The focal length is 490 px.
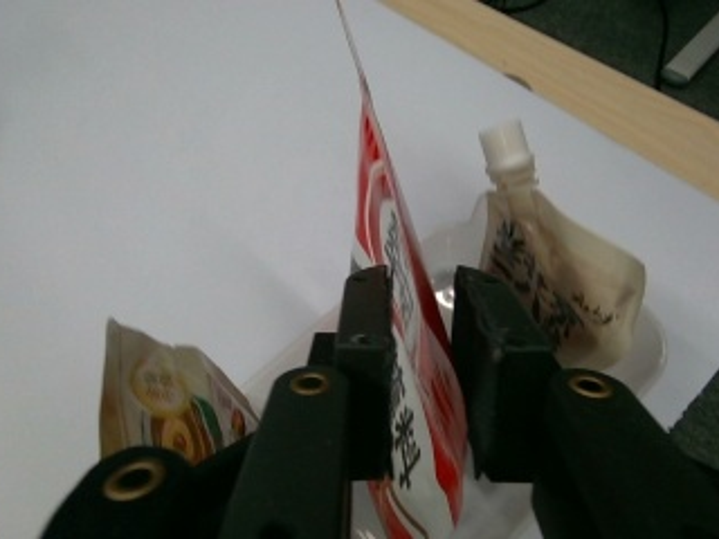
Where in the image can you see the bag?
(392, 225)

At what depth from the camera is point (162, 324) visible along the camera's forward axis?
0.36 metres

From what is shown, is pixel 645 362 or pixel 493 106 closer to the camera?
pixel 645 362

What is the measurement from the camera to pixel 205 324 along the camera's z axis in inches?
14.05

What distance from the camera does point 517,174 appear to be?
0.621ft

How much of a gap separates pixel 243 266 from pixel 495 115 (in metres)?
0.24

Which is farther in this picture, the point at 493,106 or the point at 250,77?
the point at 250,77

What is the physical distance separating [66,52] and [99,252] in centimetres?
26.5

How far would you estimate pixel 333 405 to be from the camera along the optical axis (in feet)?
0.22

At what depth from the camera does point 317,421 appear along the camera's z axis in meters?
0.06

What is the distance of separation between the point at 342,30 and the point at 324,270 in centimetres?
26.3

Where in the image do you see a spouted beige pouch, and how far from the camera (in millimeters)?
(553, 270), 191 millimeters

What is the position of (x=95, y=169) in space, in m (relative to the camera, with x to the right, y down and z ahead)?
(-0.233, -0.088, 0.436)

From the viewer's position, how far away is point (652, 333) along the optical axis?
0.746ft

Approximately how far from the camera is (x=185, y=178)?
41.9 cm

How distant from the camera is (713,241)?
1.123ft

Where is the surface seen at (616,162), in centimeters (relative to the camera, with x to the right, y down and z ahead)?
(20.3, -8.4, 37.9)

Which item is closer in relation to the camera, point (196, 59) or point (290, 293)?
point (290, 293)

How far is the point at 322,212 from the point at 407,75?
16.1 centimetres
